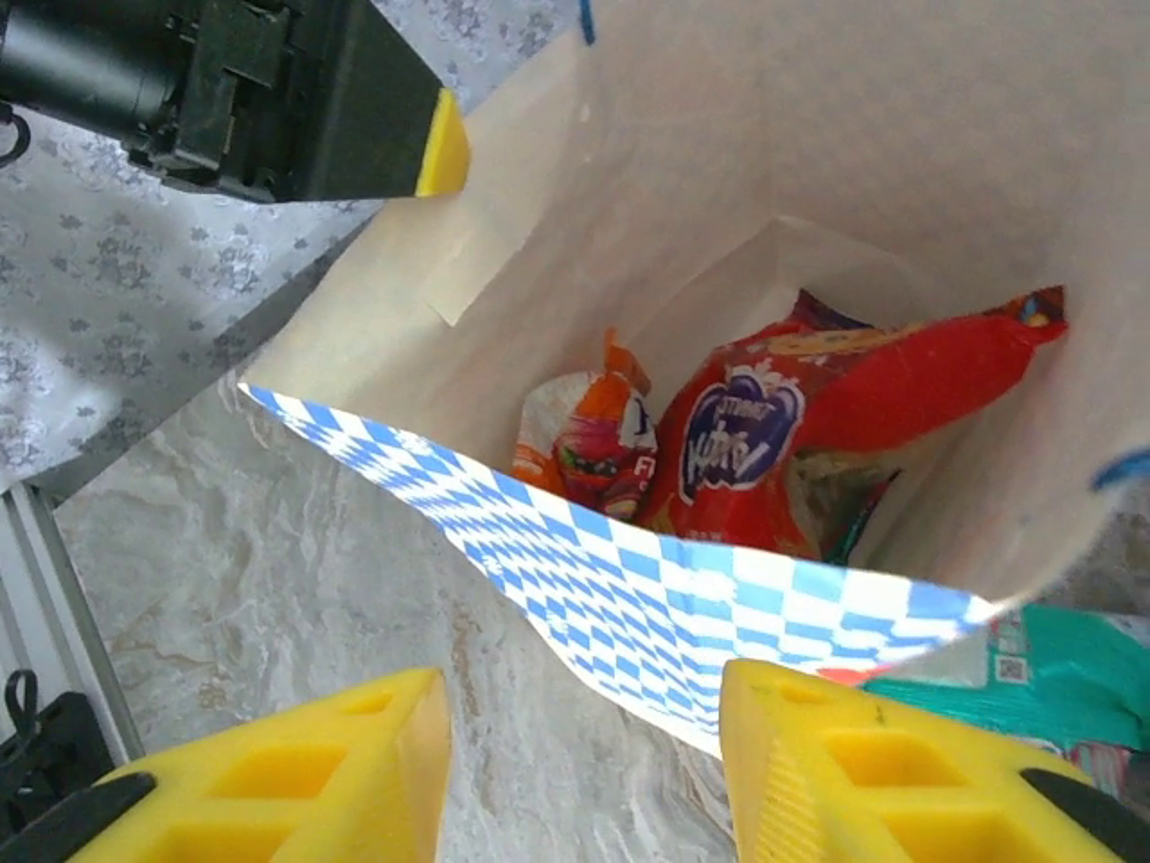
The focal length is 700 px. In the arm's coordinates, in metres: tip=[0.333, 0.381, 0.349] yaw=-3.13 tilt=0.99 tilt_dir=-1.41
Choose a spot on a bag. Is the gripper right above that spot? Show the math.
Bag: pixel (911, 160)
Where the gripper would land: (720, 802)
Offset right in the picture ≈ 0.128 m
Offset up in the picture ≈ 0.260 m
Picture right, in the arm's axes = (cos(yaw), sin(yaw)) = (cos(-3.13), sin(-3.13)) = (-1.000, -0.012)
Picture up, in the arm's axes = (-sin(yaw), cos(yaw)) = (0.012, -1.000)
Move = offset right * picture right + offset up * picture up = 0.128 * (-1.000, -0.012) + 0.260 * (0.012, -1.000) = (-0.125, -0.262) m
Goal = tip + move = (0.333, 0.381) + (-0.125, -0.262) = (0.208, 0.119) m
Length of the move = sqrt((-0.125)^2 + (-0.262)^2) = 0.290 m
Lined up (within 0.02 m)? 0.290 >= 0.02, so no
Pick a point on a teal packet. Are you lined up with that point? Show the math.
Teal packet: pixel (1055, 678)
Where the gripper would land: (720, 802)
Offset right in the picture ≈ 0.158 m
Offset up in the picture ≈ 0.043 m
Picture right, in the arm's axes = (cos(yaw), sin(yaw)) = (cos(-3.13), sin(-3.13)) = (-1.000, -0.012)
Picture up, in the arm's axes = (-sin(yaw), cos(yaw)) = (0.012, -1.000)
Move = offset right * picture right + offset up * picture up = 0.158 * (-1.000, -0.012) + 0.043 * (0.012, -1.000) = (-0.157, -0.045) m
Goal = tip + move = (0.333, 0.381) + (-0.157, -0.045) = (0.176, 0.336) m
Length of the move = sqrt((-0.157)^2 + (-0.045)^2) = 0.163 m
Lined up (within 0.02 m)? 0.163 >= 0.02, so no
